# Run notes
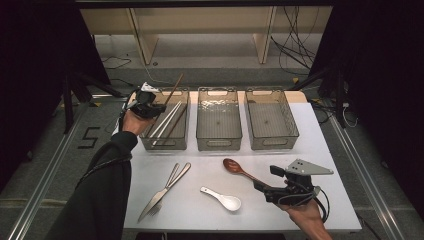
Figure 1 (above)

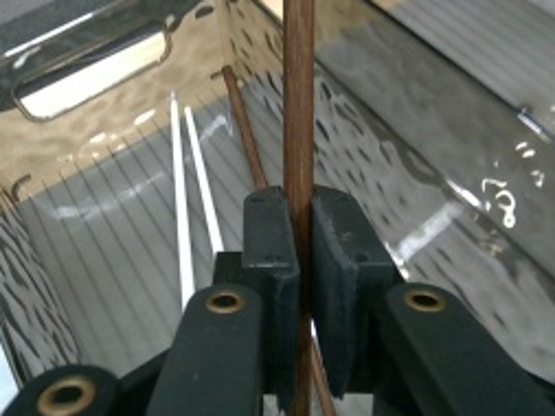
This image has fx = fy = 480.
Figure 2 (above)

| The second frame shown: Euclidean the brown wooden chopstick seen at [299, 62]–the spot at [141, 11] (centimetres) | 17 |
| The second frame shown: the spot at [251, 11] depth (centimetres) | 23 |
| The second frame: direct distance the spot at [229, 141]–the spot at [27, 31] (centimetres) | 141 |
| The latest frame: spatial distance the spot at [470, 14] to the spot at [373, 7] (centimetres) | 14 |
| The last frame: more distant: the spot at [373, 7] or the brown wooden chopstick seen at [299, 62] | spot at [373, 7] |
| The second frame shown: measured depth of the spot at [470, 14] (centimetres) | 31 |
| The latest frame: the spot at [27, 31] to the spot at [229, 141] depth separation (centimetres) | 111 |
